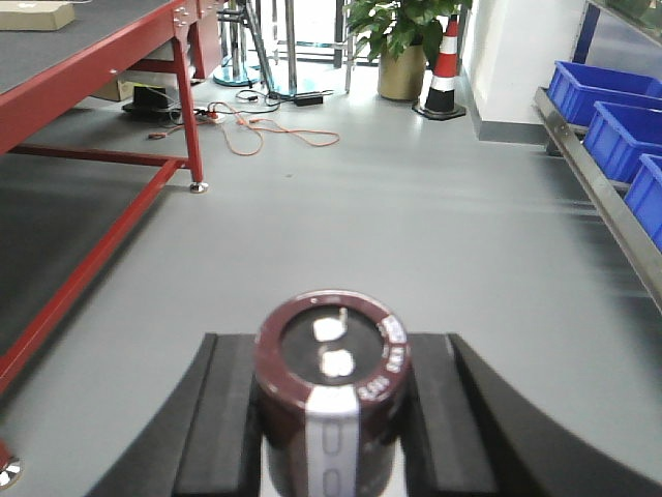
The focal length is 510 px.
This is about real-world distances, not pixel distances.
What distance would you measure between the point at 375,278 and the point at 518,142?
4.498ft

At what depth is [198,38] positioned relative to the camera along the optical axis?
2.055 meters

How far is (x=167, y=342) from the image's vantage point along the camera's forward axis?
1542 millimetres

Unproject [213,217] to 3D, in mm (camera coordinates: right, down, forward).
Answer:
(-469, -52, 2074)

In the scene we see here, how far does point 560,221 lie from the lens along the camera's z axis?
213.3 centimetres

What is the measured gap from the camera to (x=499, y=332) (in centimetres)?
161.3

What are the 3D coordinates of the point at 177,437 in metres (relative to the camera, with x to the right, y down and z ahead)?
(-0.025, 0.035, 0.086)

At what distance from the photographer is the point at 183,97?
2.005 metres

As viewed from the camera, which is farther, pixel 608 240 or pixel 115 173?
pixel 115 173

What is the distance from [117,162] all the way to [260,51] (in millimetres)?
1064

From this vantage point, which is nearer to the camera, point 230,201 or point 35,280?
point 35,280

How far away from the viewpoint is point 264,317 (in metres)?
1.519

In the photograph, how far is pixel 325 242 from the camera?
77.16 inches

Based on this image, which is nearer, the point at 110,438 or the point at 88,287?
the point at 110,438

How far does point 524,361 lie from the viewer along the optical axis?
1521mm

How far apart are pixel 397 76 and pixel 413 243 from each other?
148.8cm

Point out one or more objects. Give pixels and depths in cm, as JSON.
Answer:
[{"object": "blue bin", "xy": [620, 136], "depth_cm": 167.6}, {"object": "cylindrical capacitor", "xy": [331, 399], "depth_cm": 9.1}, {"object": "shelf", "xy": [594, 192], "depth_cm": 174.0}]

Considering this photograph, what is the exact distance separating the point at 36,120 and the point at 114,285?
2.303ft
